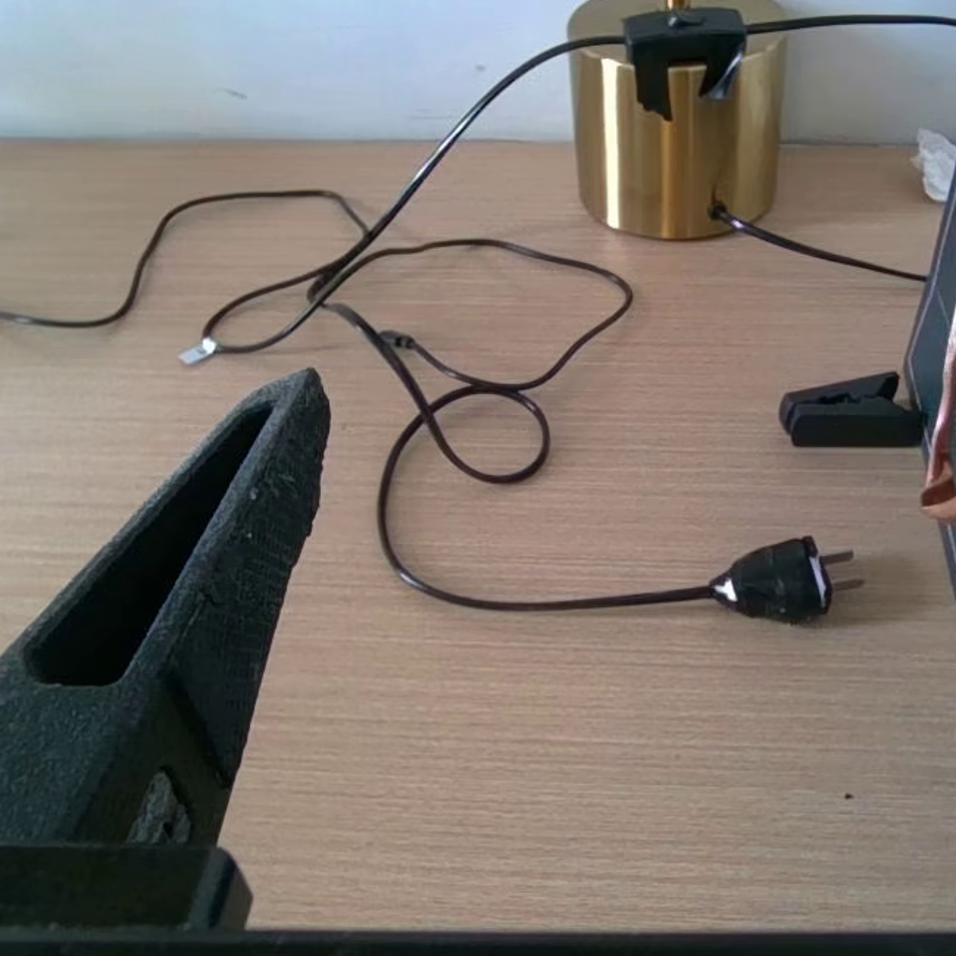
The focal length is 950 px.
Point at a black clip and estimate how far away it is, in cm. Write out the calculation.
Location: (837, 416)
Opposite edges: (780, 409), (917, 409)
Apparent size = 917 - 780 = 137 px
Physical size ≈ 6.2 cm
Distance = focal length × physical size / apparent size = 950 × 6.2 / 137 = 43.0 cm
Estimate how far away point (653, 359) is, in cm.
48.4
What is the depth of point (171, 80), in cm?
62.2
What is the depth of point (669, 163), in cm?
51.9
